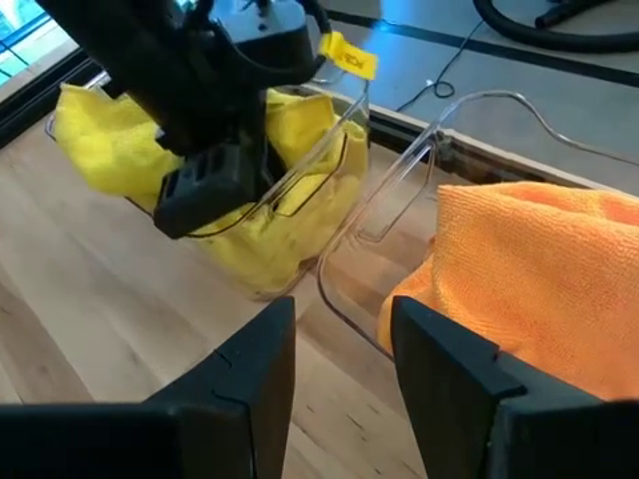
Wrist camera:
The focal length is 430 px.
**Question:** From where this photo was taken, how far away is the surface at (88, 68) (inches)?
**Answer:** Approximately 24.4 inches.

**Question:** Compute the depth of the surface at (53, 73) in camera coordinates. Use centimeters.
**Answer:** Approximately 62.8 centimeters.

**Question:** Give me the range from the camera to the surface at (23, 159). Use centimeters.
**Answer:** Approximately 54.4 centimeters.

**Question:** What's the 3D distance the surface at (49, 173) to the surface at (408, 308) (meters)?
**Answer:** Approximately 0.548 meters.

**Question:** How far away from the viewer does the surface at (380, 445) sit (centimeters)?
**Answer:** Approximately 26.1 centimeters.

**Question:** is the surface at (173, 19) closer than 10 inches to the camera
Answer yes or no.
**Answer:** Yes.

